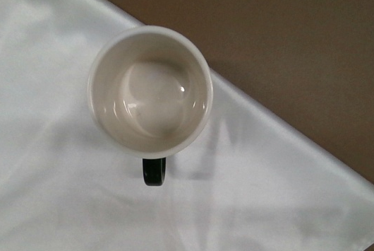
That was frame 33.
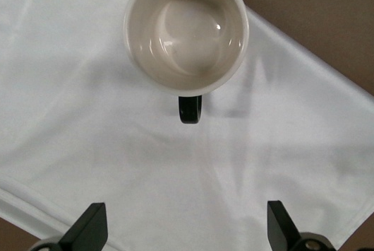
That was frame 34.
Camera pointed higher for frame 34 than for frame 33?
no
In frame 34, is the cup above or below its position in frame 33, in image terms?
above
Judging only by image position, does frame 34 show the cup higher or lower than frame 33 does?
higher
